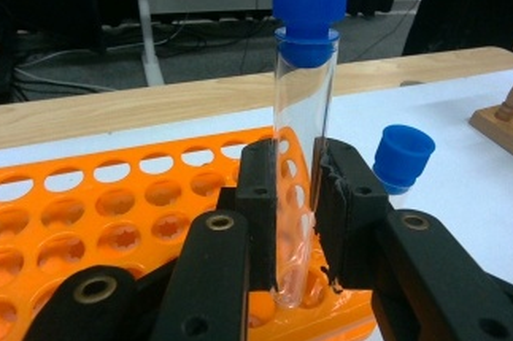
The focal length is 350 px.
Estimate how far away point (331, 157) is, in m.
0.091
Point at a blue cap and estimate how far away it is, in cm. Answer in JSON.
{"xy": [405, 149], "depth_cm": 10.4}
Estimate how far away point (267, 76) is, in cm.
40.9
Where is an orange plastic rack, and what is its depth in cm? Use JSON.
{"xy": [30, 222], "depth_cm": 15.0}
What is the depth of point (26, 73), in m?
1.481
